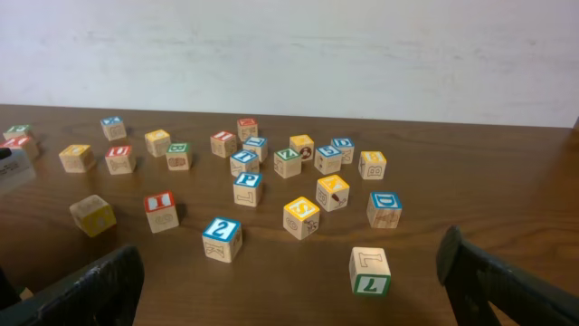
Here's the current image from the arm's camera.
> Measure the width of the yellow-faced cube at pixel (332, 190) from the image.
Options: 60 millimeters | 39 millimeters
39 millimeters
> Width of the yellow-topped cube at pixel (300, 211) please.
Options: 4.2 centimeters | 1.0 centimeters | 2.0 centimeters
4.2 centimeters
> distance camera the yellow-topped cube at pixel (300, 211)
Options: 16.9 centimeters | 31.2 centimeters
31.2 centimeters
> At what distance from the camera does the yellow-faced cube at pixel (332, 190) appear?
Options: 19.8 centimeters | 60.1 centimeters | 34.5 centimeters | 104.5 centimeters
34.5 centimeters
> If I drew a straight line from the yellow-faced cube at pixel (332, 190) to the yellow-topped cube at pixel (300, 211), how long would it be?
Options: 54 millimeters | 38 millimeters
54 millimeters
